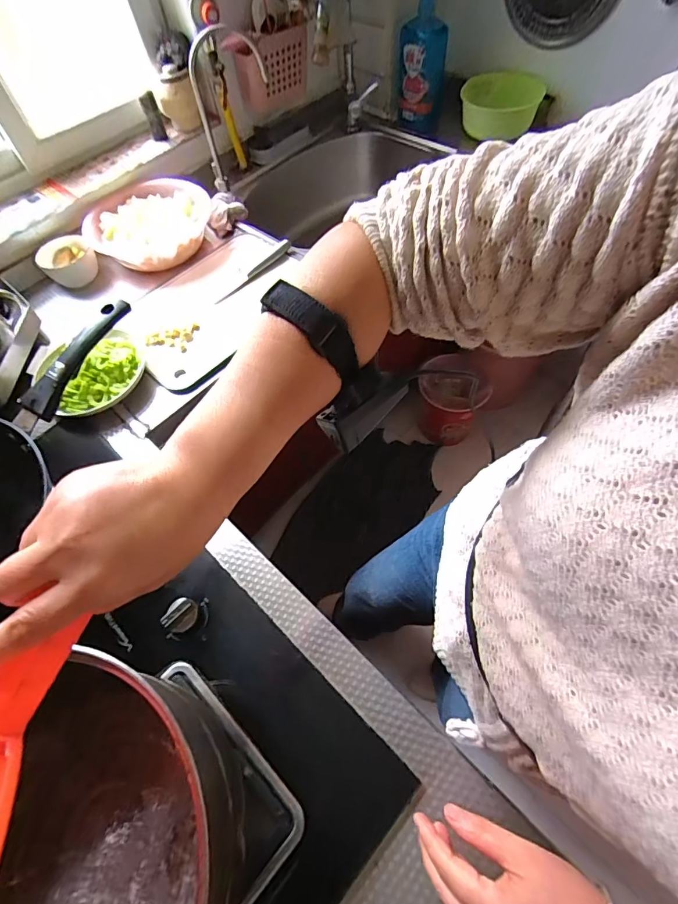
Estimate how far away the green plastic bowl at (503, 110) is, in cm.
112.1
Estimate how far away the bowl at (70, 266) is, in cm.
95.1
